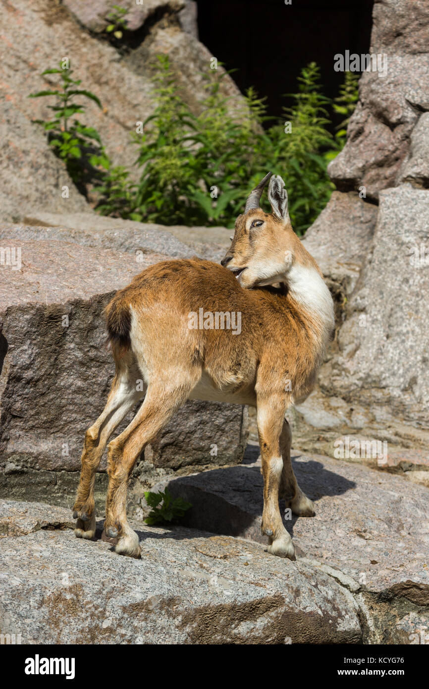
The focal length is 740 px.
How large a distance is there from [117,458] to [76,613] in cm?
109

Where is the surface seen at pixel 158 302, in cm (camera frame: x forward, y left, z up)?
(505, 38, 28)

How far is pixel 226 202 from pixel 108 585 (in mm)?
7522

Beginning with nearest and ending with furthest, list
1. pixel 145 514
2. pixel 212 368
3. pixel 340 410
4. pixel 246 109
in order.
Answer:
pixel 212 368 < pixel 145 514 < pixel 340 410 < pixel 246 109

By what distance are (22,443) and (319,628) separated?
270cm

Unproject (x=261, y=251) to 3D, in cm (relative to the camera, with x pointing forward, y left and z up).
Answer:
(563, -36, 70)

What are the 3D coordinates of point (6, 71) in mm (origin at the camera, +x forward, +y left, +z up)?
(11930, 3338, 4370)

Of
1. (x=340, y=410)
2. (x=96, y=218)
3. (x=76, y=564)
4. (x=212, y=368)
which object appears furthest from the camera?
(x=96, y=218)

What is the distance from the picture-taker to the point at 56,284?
6172 mm

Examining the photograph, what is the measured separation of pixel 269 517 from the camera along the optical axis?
5312 mm

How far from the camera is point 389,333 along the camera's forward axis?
8539 millimetres

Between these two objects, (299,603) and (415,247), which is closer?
(299,603)

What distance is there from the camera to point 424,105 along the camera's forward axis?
9719 millimetres

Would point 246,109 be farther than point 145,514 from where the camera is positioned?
Yes

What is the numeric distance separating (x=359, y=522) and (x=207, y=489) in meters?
1.26

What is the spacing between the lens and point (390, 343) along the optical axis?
8.51 metres

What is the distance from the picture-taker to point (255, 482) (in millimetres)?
6465

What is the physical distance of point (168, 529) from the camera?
5.89m

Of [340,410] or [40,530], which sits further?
[340,410]

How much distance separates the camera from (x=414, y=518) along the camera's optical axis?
612cm

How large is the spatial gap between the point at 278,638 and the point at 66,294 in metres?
3.05

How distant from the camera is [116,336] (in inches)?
200

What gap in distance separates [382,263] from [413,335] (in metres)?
0.98
